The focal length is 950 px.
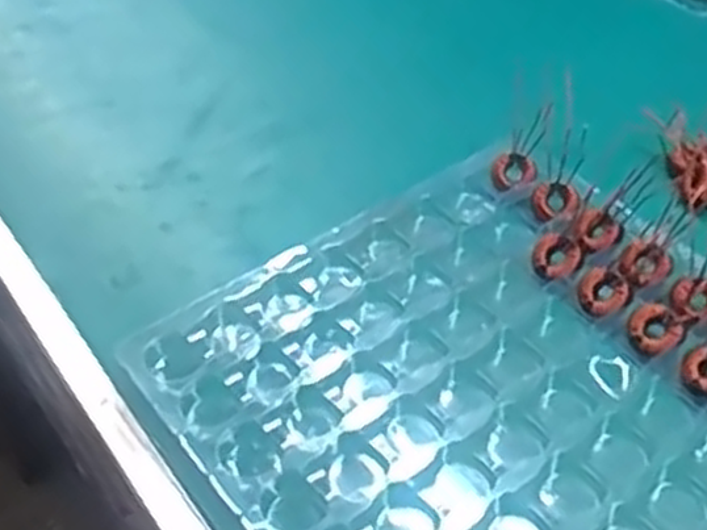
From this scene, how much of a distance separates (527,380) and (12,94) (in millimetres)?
421

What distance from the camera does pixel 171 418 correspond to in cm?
45.7

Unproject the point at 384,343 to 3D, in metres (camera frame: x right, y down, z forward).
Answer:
(0.016, 0.040, 0.489)

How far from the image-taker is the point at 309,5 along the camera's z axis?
2.593 feet

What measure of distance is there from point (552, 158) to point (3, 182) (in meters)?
0.33

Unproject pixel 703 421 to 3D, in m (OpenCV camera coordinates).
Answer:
(0.165, 0.073, 0.449)

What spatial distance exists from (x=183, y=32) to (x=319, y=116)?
160 millimetres

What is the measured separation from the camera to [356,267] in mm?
521

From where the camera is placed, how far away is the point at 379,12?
0.82 metres

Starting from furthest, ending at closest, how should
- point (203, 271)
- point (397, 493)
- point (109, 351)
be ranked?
1. point (203, 271)
2. point (109, 351)
3. point (397, 493)

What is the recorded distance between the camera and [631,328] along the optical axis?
48.9 cm

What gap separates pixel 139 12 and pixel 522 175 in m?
0.37

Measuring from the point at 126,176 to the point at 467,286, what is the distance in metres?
0.23

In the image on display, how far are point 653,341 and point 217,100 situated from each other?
0.35 meters

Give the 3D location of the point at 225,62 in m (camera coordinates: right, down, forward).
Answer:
(-0.097, -0.153, 0.711)

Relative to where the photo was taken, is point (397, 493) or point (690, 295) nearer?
point (397, 493)

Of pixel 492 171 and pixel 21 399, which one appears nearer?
pixel 492 171

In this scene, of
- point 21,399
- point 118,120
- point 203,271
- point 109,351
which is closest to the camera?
point 109,351

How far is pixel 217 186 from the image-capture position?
23.22 inches

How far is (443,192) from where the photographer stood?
56.4 cm

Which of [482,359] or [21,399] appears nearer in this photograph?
[482,359]

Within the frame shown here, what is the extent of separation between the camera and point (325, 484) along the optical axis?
0.43 m

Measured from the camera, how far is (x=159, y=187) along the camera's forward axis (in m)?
0.59
